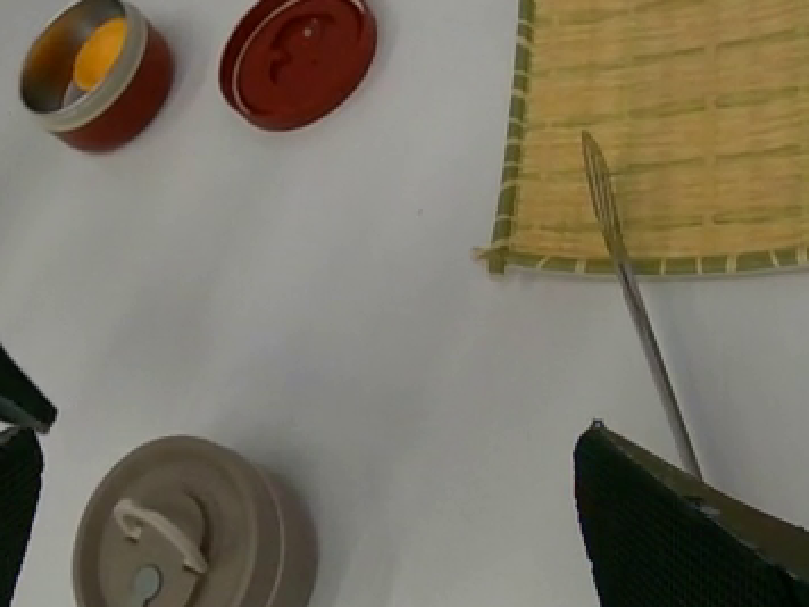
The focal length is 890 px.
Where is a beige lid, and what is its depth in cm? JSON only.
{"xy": [194, 567], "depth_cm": 43.2}
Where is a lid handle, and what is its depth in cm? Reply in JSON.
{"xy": [132, 517], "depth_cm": 46.1}
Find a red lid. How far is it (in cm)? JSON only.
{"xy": [301, 51], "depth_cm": 61.9}
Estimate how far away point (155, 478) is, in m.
0.47
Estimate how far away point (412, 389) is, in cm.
48.0
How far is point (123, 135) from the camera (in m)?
0.67
